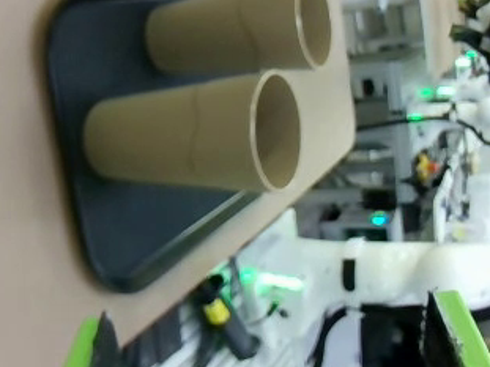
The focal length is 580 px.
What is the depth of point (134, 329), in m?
0.49
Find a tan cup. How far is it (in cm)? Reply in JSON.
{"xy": [222, 133], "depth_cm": 37.2}
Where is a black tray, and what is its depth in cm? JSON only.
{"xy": [139, 227], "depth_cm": 50.6}
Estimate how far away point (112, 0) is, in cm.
49.3
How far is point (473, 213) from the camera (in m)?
2.37
